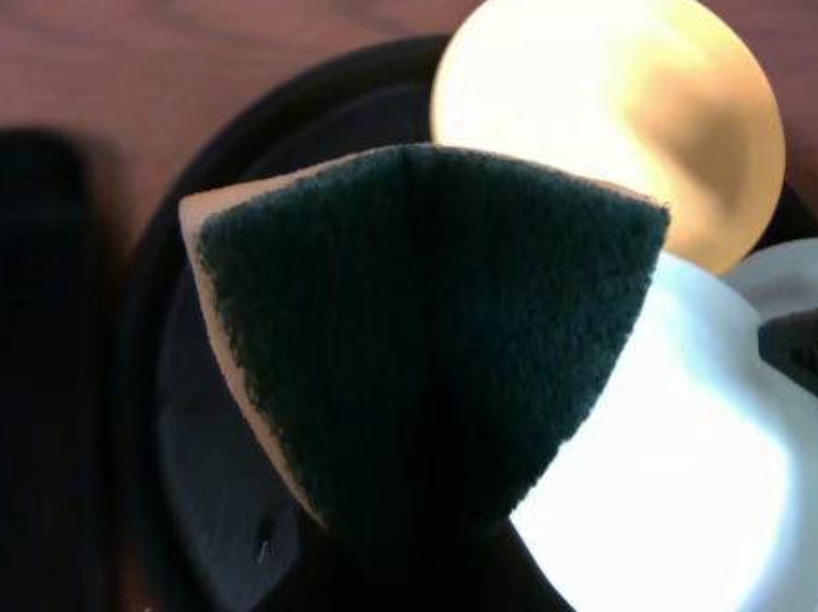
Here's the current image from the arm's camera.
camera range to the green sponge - 72 mm
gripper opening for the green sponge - 50 mm
